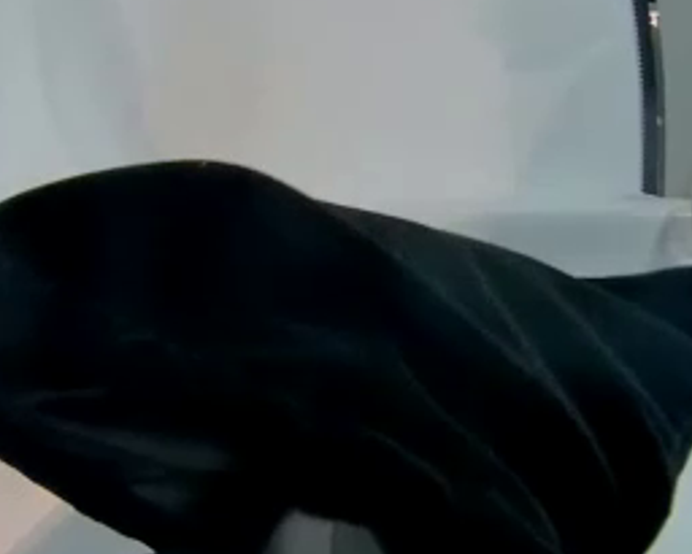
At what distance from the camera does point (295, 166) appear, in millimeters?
438
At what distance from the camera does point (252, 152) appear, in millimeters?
460
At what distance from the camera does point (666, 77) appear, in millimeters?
248
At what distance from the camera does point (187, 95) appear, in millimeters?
474
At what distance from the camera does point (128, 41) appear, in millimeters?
487
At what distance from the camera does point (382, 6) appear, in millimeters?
322
